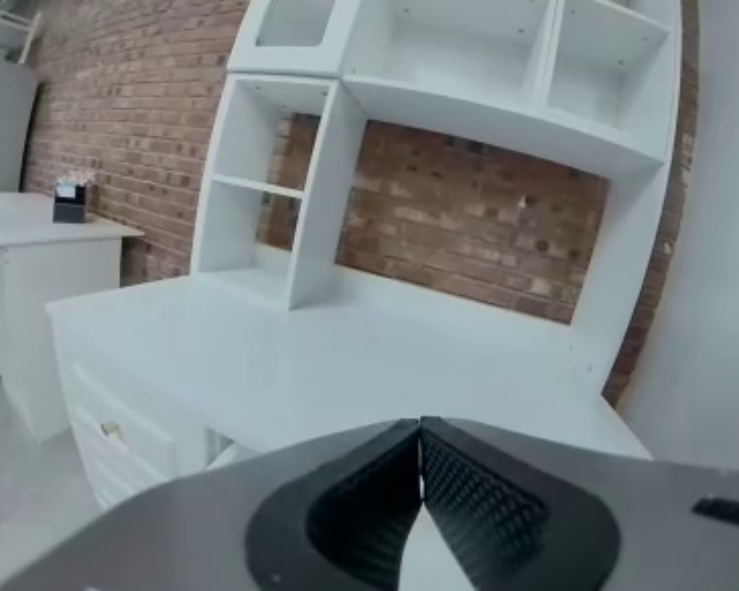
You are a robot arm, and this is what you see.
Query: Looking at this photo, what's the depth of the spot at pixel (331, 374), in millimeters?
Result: 480 mm
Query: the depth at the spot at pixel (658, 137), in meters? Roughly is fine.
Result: 0.41 m
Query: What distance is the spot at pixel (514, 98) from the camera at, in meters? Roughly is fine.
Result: 0.65 m
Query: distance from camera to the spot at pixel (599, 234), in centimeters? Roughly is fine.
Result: 67 cm
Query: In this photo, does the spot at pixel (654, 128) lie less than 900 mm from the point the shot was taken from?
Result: yep
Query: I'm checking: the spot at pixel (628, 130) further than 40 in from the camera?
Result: nope
